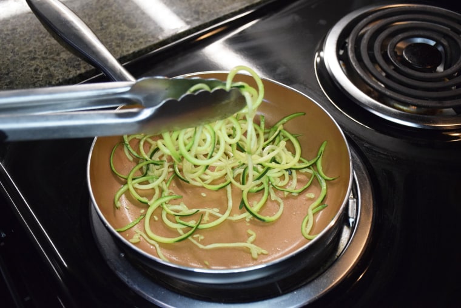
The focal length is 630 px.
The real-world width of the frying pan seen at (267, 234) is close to 9 inches.
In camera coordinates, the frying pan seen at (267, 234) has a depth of 24 inches.
